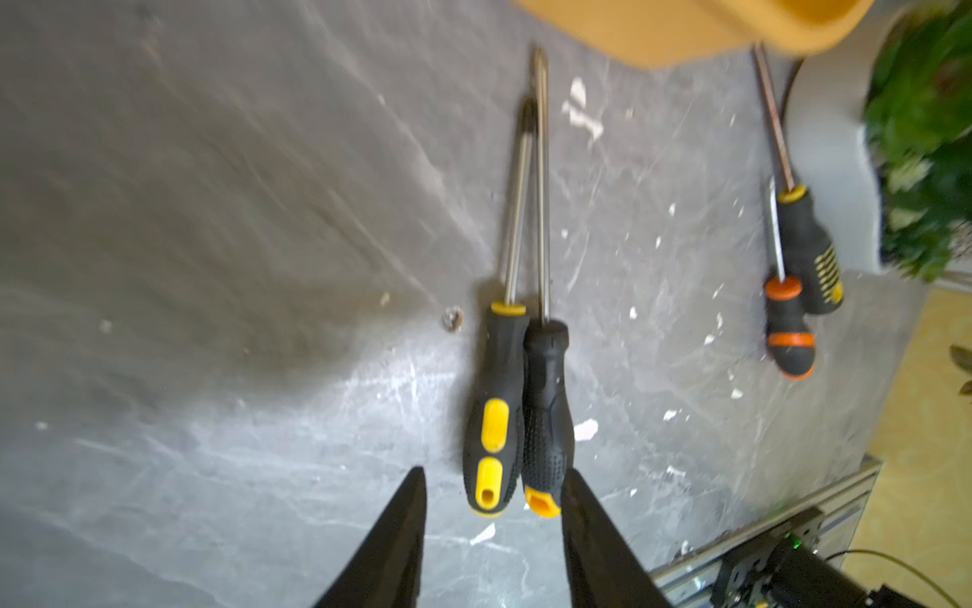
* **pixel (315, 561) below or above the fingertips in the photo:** below
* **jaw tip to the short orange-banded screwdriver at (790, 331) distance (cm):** 26.8
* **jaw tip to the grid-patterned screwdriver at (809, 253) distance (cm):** 26.0
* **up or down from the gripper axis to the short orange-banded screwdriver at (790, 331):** down
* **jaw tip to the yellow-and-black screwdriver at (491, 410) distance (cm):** 4.2
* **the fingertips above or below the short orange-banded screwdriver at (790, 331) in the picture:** below
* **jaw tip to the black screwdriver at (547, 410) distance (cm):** 5.7
